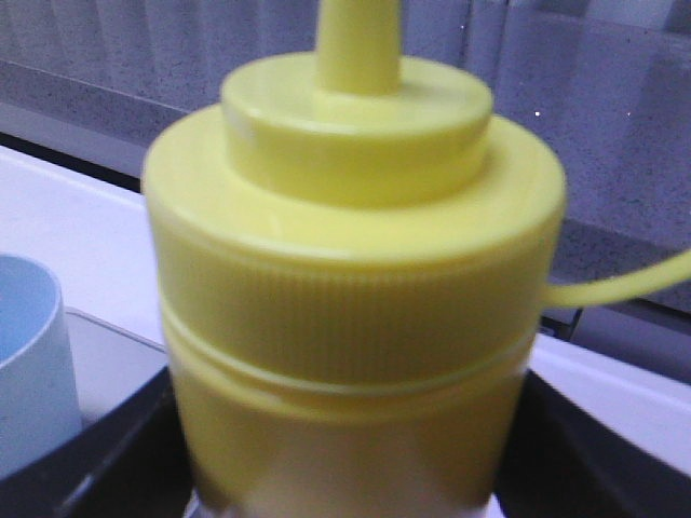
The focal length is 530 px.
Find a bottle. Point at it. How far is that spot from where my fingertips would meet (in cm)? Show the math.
Where the fingertips would meet: at (355, 392), depth ≈ 11.7 cm
Bottle: at (356, 223), depth ≈ 6.2 cm
Ahead = object depth - fingertip depth = 6.2 - 11.7 = -5.5 cm
Right of the fingertips ≈ -0.1 cm
Down from the fingertips ≈ -3.5 cm
Distance = √(ahead² + right² + down²) = √((-5.5)² + (-0.1)² + (-3.5)²) = 6.5 cm
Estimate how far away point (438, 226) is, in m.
0.062
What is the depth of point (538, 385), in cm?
9.1
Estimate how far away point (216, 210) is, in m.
0.065
